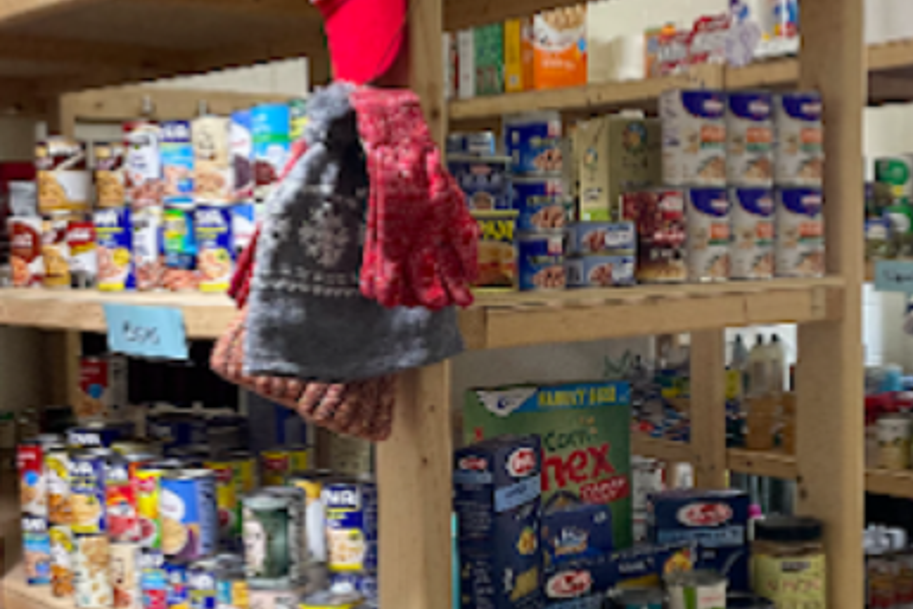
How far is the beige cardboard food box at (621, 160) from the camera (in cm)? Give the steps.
Opposite edges: (614, 114), (614, 218)
Physical span ≈ 12.5 cm
Span in pixels = 218 - 114 = 104 px
Focal length ≈ 1510 px
Depth = focal length * physical span / span in pixels = 1510 * 12.5 / 104 = 181.5 cm
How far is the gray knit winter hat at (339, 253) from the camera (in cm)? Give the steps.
Opposite edges: (351, 84), (351, 384)
Physical span ≈ 27.7 cm
Span in pixels = 384 - 84 = 300 px
Depth = focal length * physical span / span in pixels = 1510 * 27.7 / 300 = 139.4 cm
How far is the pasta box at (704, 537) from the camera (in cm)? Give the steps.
Opposite edges: (730, 489), (731, 591)
Physical span ≈ 13.2 cm
Span in pixels = sqrt((731 - 730)^2 + (591 - 489)^2) = 102 px
Depth = focal length * physical span / span in pixels = 1510 * 13.2 / 102 = 195.4 cm
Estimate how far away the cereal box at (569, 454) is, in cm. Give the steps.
Opposite edges: (463, 439), (630, 439)
Physical span ≈ 20.7 cm
Span in pixels = 630 - 463 = 167 px
Depth = focal length * physical span / span in pixels = 1510 * 20.7 / 167 = 187.2 cm
